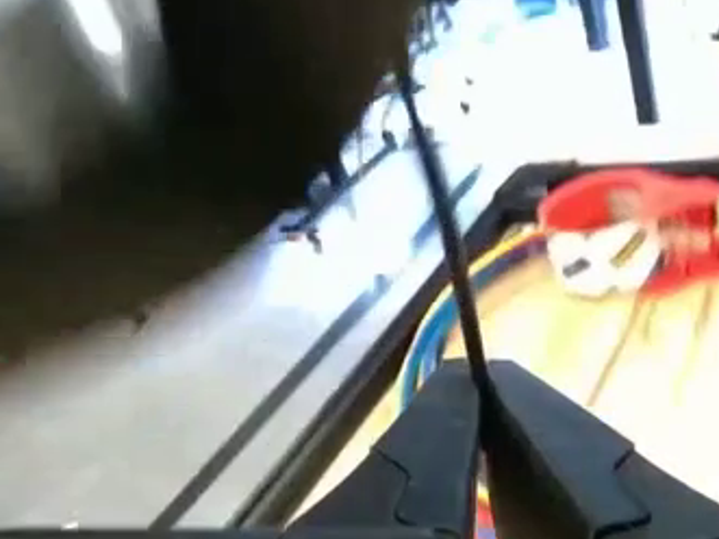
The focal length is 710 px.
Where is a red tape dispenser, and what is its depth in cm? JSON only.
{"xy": [637, 222], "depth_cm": 46.8}
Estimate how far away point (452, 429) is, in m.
0.080
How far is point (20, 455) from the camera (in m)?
2.121
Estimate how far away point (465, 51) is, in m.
3.458
